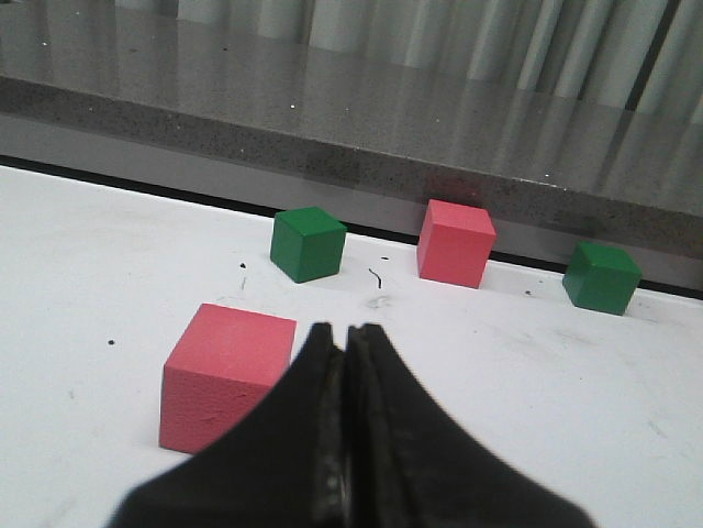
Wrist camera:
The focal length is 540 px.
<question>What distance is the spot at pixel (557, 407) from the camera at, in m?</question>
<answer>0.394 m</answer>
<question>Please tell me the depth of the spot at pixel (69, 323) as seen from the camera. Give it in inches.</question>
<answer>15.0 in</answer>
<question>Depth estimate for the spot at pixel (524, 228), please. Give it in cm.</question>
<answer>57.2 cm</answer>
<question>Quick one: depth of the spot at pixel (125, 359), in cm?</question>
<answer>36.0 cm</answer>
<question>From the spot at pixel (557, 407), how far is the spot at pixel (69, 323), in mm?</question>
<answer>353 mm</answer>
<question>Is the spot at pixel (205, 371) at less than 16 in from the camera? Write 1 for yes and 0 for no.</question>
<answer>1</answer>
